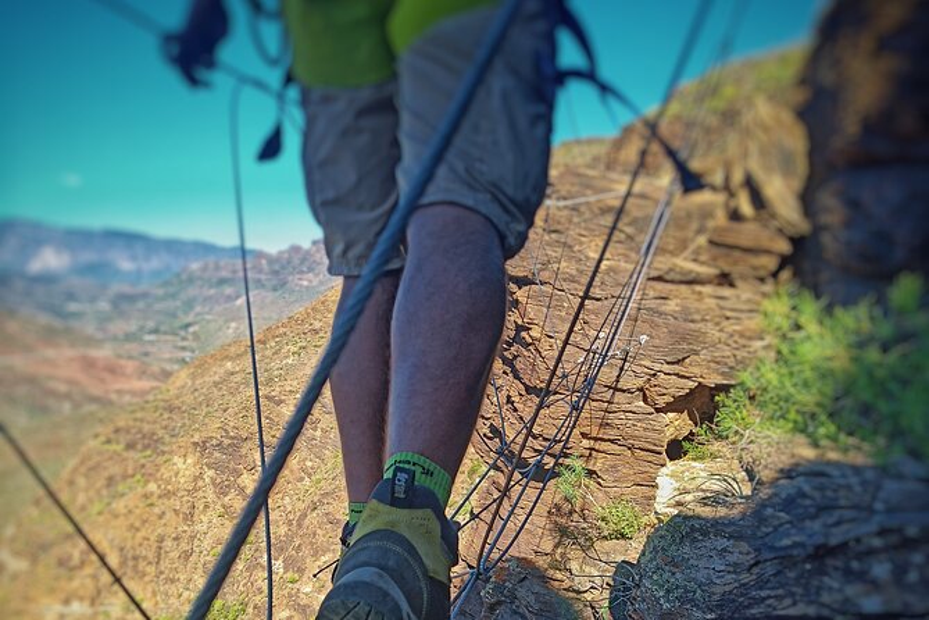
the green sock at pixel (422, 473) distance from viewpoint:
100.1 centimeters
